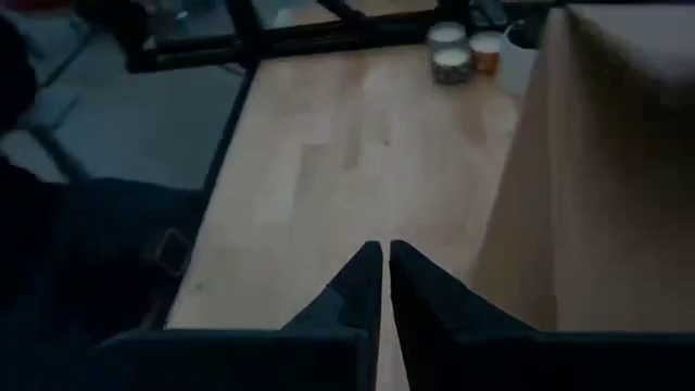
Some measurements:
### So is the point at (156, 187) further from the camera than 100 centimetres, would you say? (yes/no)
no

### how far is the point at (277, 172) from the point at (156, 187) in real life
I need it in cm. Answer in a sentence.
Measured point to point, the point at (156, 187) and the point at (277, 172) are 18.6 centimetres apart.

### What's the spatial distance between the point at (383, 196) and the point at (388, 25)? I need it in cm. Answer in a sentence.
The distance of the point at (383, 196) from the point at (388, 25) is about 37.4 centimetres.

### Distance of the point at (377, 194) relative to the point at (449, 111)? I need it in cm. Answer in a sentence.
The distance from the point at (449, 111) to the point at (377, 194) is 18.5 centimetres.

### the depth at the point at (383, 196)? I need it in cm. Answer in a sentence.
The distance from the camera to the point at (383, 196) is 45.3 centimetres.

